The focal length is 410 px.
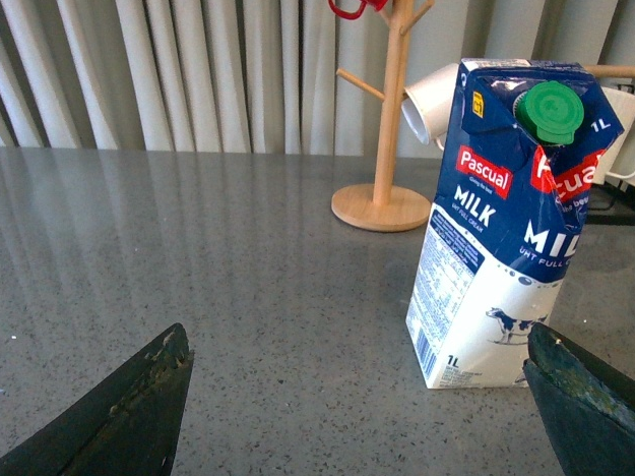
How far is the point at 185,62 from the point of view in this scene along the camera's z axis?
64.6cm

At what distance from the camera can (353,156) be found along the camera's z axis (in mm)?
741

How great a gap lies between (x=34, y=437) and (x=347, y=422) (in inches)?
8.57

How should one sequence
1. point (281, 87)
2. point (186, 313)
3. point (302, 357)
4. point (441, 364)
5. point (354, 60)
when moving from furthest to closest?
1. point (281, 87)
2. point (354, 60)
3. point (186, 313)
4. point (302, 357)
5. point (441, 364)

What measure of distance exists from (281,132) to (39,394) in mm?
563

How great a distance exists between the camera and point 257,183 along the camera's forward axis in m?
0.609

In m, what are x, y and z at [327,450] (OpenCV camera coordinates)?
(0.006, 0.125, 0.236)

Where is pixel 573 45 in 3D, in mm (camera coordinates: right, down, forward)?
(397, -298, 630)

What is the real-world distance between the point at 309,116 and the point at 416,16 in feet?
1.079

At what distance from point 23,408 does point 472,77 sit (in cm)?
33.4

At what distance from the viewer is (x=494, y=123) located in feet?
0.684

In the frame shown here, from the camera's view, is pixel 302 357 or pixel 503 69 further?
pixel 302 357

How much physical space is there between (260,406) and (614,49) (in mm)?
750

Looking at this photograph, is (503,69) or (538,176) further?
(503,69)

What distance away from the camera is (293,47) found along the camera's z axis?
635mm

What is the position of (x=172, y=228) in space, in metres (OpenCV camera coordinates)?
(-0.170, -0.011, 0.472)

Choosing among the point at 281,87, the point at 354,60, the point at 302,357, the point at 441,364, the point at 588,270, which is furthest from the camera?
the point at 281,87

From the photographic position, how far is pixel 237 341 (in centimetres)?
31.2

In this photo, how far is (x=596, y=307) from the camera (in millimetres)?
370

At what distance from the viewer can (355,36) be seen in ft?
2.028

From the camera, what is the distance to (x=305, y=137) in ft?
2.348

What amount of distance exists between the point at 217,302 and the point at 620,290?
0.386 metres

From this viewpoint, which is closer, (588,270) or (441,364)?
(441,364)
